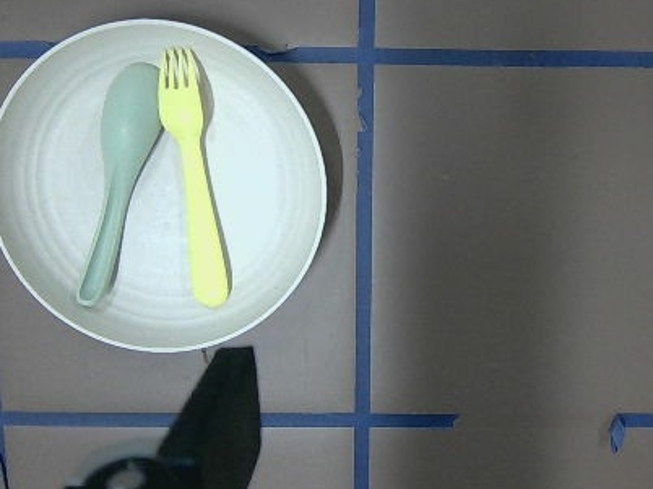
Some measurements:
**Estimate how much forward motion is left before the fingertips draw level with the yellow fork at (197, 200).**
roughly 11.7 inches

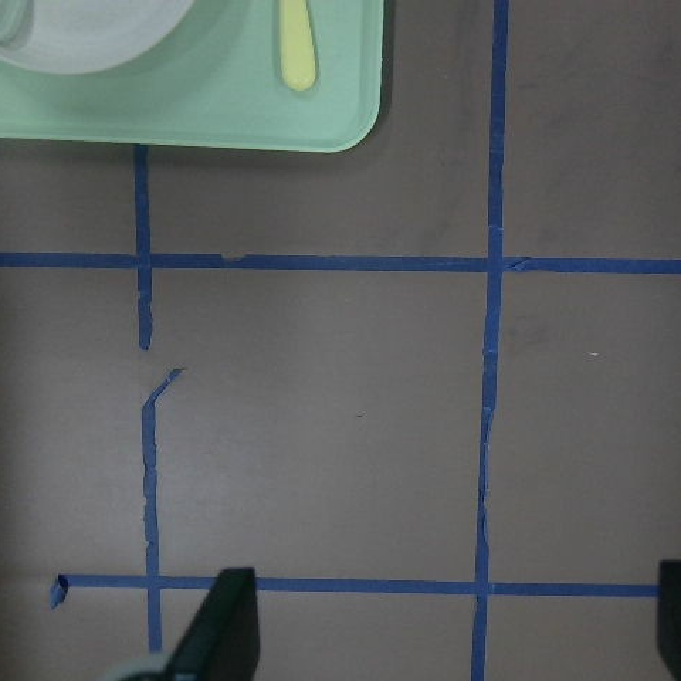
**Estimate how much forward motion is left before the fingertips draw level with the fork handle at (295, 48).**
roughly 11.9 inches

